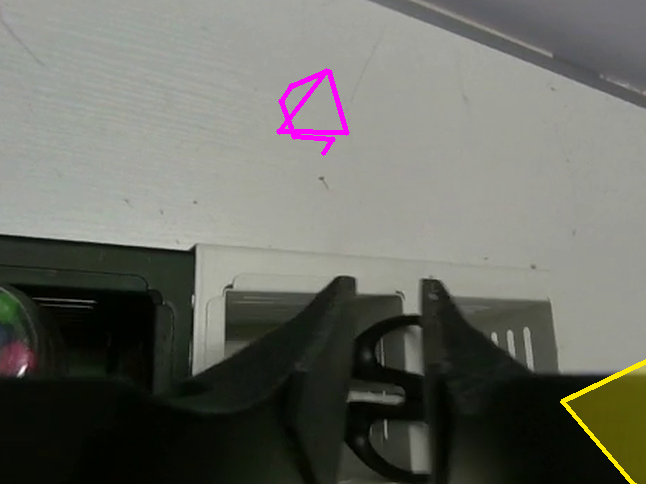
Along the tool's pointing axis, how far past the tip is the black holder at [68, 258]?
around 0.6 in
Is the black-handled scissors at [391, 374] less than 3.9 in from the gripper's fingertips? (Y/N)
Y
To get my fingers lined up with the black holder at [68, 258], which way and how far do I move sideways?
left by 3.8 in
